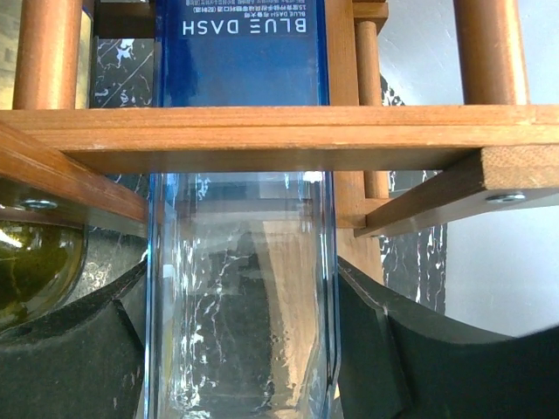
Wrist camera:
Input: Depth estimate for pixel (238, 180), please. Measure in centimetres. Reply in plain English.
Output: Along the camera's viewing axis, pixel (238, 180) is 12.3 centimetres out.
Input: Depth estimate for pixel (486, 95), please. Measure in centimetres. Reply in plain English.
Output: The picture puts pixel (486, 95) at a depth of 8.8 centimetres.
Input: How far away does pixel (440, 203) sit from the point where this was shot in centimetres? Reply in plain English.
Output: The estimated depth of pixel (440, 203) from the camera is 9.9 centimetres.
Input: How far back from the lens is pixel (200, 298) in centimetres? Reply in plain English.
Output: Pixel (200, 298) sits 11.2 centimetres from the camera.
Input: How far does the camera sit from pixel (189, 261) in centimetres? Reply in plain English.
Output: From the lens, pixel (189, 261) is about 11.5 centimetres away.
